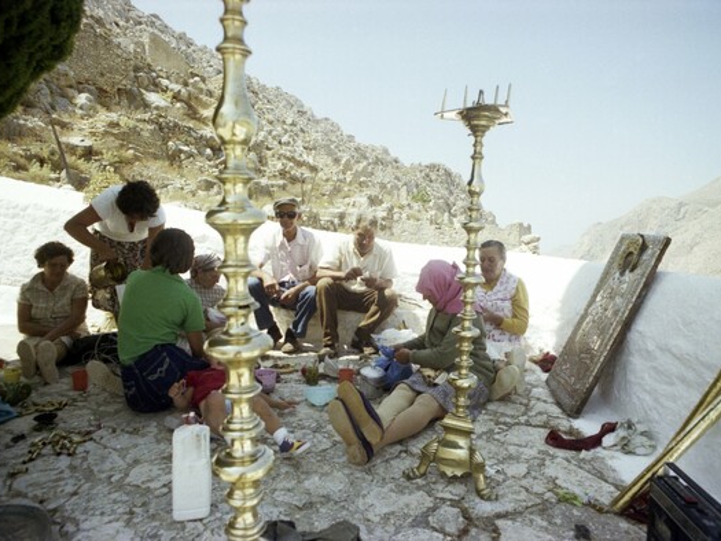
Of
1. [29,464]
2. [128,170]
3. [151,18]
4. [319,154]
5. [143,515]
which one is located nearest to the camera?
[143,515]

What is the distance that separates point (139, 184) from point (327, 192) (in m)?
21.2

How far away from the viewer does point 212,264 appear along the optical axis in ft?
14.3

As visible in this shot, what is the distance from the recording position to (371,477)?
8.46ft

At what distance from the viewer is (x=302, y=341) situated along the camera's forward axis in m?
5.14

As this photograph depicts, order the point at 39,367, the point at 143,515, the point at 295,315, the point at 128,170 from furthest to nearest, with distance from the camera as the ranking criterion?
1. the point at 128,170
2. the point at 295,315
3. the point at 39,367
4. the point at 143,515

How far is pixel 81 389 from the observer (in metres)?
3.64

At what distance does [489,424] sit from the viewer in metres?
3.27

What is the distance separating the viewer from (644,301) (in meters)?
3.32

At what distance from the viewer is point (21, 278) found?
237 inches

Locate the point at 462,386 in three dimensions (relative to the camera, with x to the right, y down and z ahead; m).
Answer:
(0.55, 0.62, 2.48)

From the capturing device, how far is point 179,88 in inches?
955

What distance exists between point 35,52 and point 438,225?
21041 mm

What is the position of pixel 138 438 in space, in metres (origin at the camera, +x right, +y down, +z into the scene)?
(-1.38, 1.04, 2.92)

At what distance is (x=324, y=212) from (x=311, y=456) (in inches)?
669

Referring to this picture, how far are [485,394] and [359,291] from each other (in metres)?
1.90

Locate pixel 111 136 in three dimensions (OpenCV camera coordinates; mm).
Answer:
(-9706, -5235, 18381)

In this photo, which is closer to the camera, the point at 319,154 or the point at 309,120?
the point at 319,154

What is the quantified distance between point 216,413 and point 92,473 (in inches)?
26.7

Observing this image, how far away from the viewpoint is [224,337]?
94 cm

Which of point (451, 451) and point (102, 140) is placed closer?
point (451, 451)

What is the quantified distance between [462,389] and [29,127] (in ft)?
60.5

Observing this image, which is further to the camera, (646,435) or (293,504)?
(646,435)
